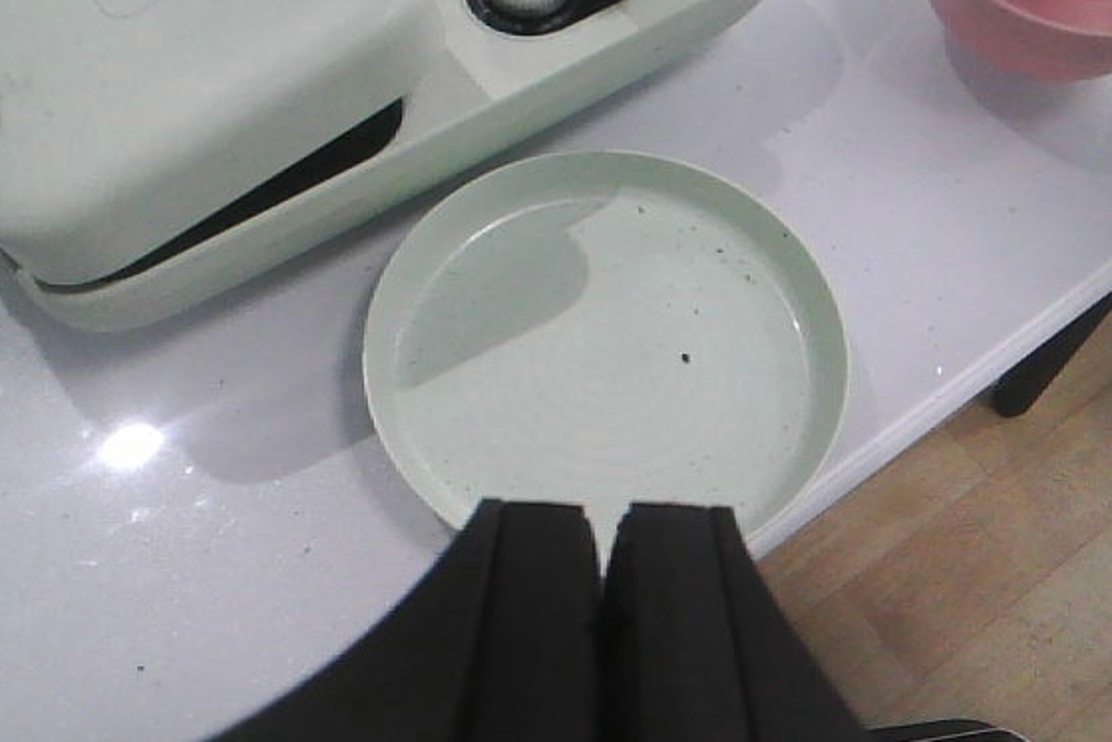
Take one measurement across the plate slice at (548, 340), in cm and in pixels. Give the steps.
Physical span ~ 18.4 cm
Endpoints: (372, 305), (844, 399)
Span in pixels = sqrt((844 - 372)**2 + (399 - 305)**2) = 481 px
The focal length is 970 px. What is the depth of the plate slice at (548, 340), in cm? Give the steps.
Depth = focal length * physical span / span in pixels = 970 * 18.4 / 481 = 37.1 cm
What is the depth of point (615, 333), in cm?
39.1
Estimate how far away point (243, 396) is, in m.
0.38
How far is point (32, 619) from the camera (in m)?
0.33
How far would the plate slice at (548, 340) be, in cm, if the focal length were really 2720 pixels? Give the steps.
Depth = focal length * physical span / span in pixels = 2720 * 18.4 / 481 = 104.0 cm
